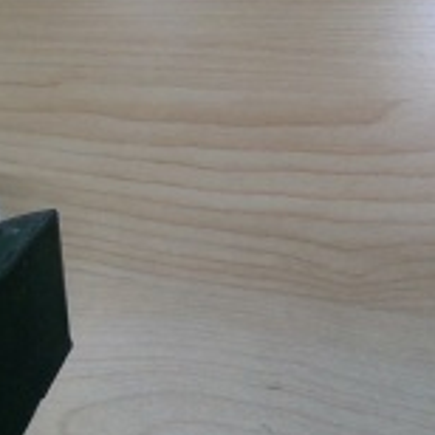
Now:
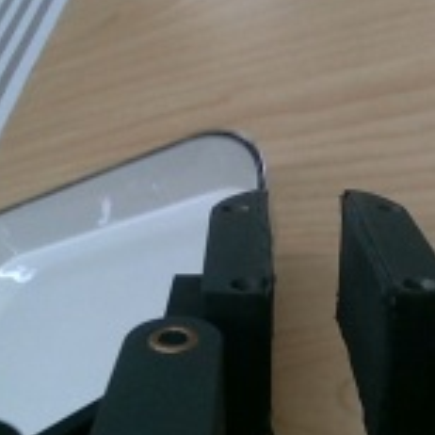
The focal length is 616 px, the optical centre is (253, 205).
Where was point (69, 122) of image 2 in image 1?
out of view
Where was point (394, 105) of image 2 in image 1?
[210, 137]
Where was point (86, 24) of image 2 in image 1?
out of view
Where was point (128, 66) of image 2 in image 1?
out of view
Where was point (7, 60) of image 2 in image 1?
out of view
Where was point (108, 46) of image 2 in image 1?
out of view
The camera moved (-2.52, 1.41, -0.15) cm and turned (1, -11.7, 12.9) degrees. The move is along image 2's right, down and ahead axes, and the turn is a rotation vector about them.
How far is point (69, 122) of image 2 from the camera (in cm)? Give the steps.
Same point in image 1: out of view, so can't triangulate
Depth by eye ~ 30.3 cm
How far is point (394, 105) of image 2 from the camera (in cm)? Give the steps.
Same point in image 1: (210, 137)
Lens distortion: small
With the camera's turn undone = (210, 137) rotated by (-1, 11.7, -12.9) degrees = (322, 145)
Shift in x = 322 - 394 = -72 px
Pixels from centre = 322 - 253 = 69 px
Depth = (focal length * move right - pixels from centre * move ahead) / shift = (616 * (-2.52) - 69 * (-0.15)) / (-72) = (-1552.32 - (-10.35)) / (-72) = -1541.97 / (-72) = 21.4 cm
